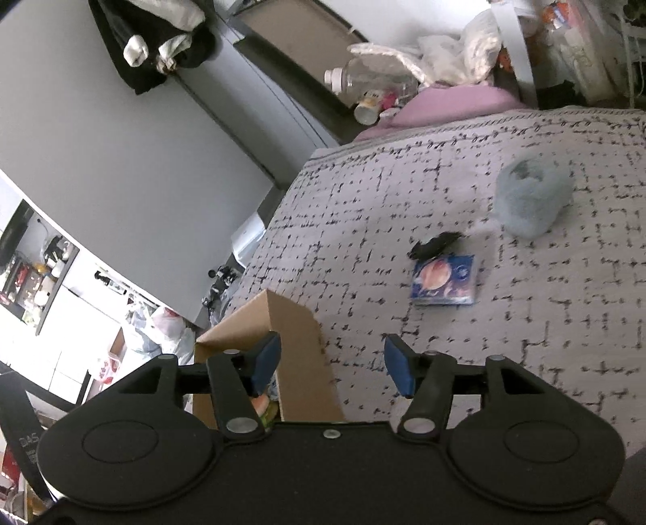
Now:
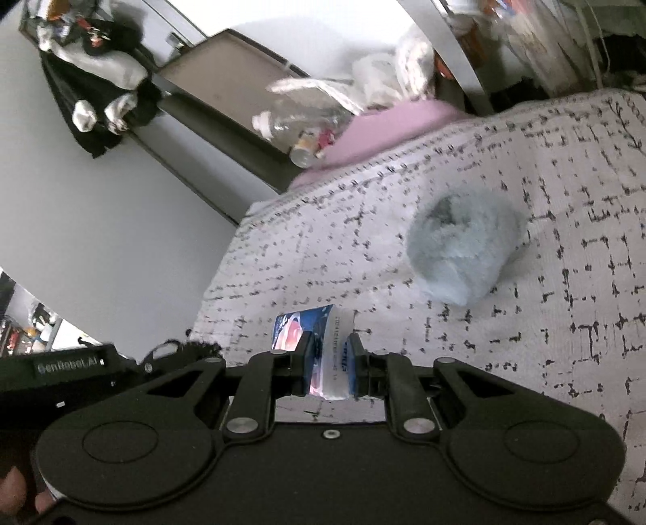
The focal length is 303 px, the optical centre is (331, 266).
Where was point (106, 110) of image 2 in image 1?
[160, 47]
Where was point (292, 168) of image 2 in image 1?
[354, 123]
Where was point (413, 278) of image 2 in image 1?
[489, 217]
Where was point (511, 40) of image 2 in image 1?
[562, 49]
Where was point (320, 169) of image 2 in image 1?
[387, 127]
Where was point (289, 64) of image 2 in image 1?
[353, 28]
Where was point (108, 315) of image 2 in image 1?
[134, 249]
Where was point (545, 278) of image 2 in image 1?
[584, 227]
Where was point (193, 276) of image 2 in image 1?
[222, 219]
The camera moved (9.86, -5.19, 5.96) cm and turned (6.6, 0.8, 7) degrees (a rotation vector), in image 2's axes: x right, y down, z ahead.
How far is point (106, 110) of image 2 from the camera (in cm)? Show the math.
In image 1: (160, 47)
Lens distortion: too large to triangulate
Depth by eye ≈ 75.1 cm
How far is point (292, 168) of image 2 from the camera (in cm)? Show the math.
In image 1: (354, 123)
Lens distortion: too large to triangulate
Depth by eye ≈ 66.7 cm
